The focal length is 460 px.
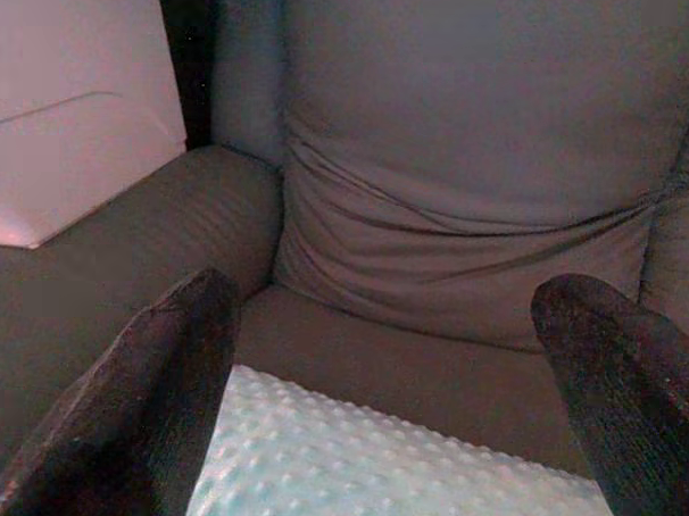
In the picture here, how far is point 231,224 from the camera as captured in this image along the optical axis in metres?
0.599

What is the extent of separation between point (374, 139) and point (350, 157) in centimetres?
3.9

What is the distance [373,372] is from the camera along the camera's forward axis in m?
0.520

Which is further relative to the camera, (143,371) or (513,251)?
(513,251)

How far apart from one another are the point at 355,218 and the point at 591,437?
1.628 feet

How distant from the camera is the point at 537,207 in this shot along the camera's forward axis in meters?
0.513

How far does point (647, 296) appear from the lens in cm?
53.0

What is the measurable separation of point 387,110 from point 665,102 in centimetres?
28.7

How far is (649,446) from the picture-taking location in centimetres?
6.5

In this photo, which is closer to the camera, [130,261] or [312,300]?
[130,261]

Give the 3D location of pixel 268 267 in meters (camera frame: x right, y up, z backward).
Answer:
(-0.107, -0.013, -0.658)

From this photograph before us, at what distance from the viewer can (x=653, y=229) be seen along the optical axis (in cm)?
52.8

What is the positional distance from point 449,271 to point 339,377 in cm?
18.0

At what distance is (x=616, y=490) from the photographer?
2.86 inches

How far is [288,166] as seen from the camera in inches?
24.89

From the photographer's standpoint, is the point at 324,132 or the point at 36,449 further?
the point at 324,132

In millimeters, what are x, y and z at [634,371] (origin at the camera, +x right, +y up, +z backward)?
(43, -17, -67)

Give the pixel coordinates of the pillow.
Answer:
(384,468)
